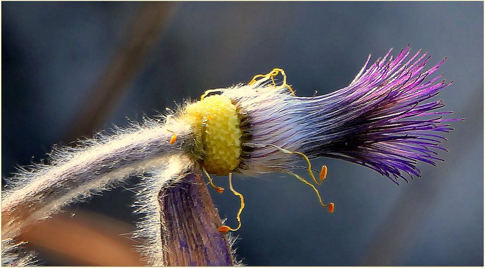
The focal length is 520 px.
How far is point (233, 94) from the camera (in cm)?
4.5
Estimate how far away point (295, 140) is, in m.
0.044
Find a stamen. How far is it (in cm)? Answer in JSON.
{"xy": [238, 215], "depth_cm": 4.6}
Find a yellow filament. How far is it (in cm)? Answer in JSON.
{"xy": [311, 173], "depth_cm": 4.5}
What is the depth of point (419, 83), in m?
0.044
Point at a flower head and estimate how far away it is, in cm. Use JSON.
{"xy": [347, 118], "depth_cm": 4.4}
